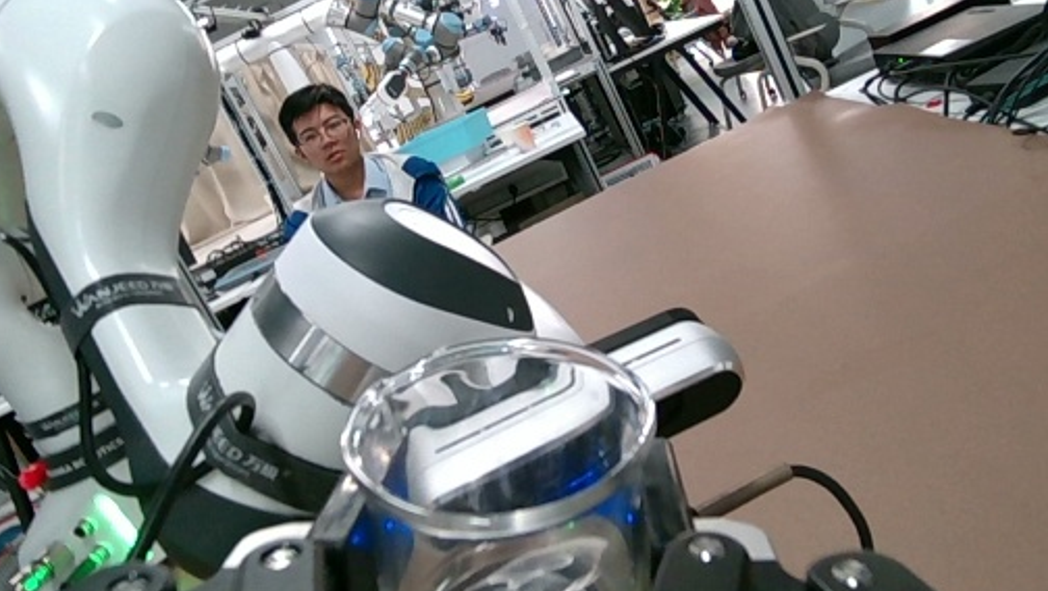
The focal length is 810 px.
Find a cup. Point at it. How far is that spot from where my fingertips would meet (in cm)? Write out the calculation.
Where the fingertips would meet: at (517, 475), depth ≈ 16.4 cm
Cup: at (493, 454), depth ≈ 14.6 cm
Forward = object depth - fingertip depth = 14.6 - 16.4 = -1.8 cm
Right of the fingertips ≈ -0.3 cm
Down from the fingertips ≈ -1.0 cm
Total distance = √(forward² + right² + down²) = √((-1.8)² + (-0.3)² + (-1.0)²) = 2.1 cm
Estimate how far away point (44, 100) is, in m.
0.392
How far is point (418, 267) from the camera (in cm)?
31.8
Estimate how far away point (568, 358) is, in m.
0.159
